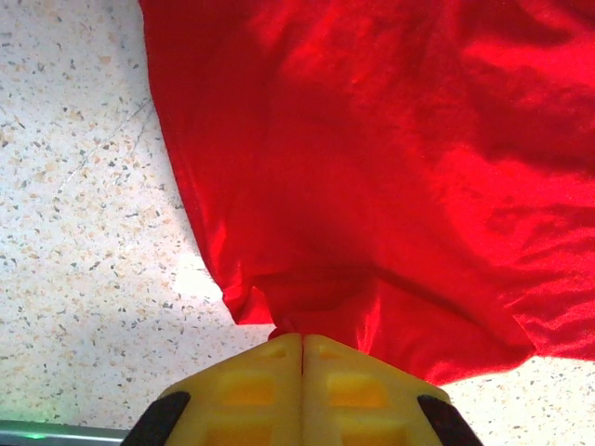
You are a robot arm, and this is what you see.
### Compare the surface at x=431, y=266 with the surface at x=269, y=97: which one is closer to the camera?
the surface at x=269, y=97

### How far is the surface at x=500, y=98 from me, looking through this camera? A rough figure will do. Don't use digits.
nineteen centimetres

### What's the camera's distance to the surface at x=376, y=242? A rough figure will do. Don't use digits.
twenty centimetres

### Say the depth of the surface at x=52, y=177. A rough figure will do. Don't use digits.
seventeen centimetres

